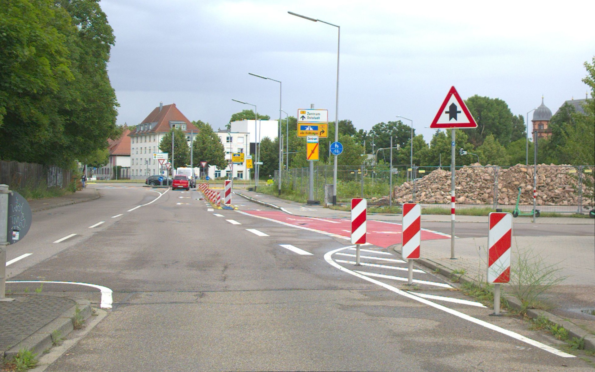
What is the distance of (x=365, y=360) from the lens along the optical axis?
8.62 m

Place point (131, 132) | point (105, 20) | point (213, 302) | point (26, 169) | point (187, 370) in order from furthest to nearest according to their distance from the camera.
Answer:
point (131, 132) > point (105, 20) > point (26, 169) > point (213, 302) > point (187, 370)

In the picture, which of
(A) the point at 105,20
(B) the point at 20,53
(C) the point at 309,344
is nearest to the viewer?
(C) the point at 309,344

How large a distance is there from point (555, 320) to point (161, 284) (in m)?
5.91

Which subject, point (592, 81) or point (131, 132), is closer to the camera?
point (592, 81)

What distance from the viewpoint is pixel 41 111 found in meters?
41.7

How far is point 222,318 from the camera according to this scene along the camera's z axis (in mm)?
11273

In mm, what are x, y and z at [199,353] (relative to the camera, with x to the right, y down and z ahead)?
(-817, 1446, 9008)

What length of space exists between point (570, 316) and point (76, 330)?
16.3 ft

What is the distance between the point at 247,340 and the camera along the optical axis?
966cm

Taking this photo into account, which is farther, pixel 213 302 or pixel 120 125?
pixel 120 125

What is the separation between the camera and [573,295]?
509 inches

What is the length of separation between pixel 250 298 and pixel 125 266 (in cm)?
456

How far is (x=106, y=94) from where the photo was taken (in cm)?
6131

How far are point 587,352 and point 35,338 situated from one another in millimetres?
4744

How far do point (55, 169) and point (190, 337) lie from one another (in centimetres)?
5563

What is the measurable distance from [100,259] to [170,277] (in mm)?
3252

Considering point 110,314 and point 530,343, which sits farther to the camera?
point 110,314

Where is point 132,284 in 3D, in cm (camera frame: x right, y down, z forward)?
(-223, 138, 1447)

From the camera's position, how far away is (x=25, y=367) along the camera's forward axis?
8023mm

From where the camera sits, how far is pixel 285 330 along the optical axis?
34.2ft

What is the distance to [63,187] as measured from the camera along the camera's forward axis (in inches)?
2457

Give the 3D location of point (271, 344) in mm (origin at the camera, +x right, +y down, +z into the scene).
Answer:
(-217, 1429, 9407)
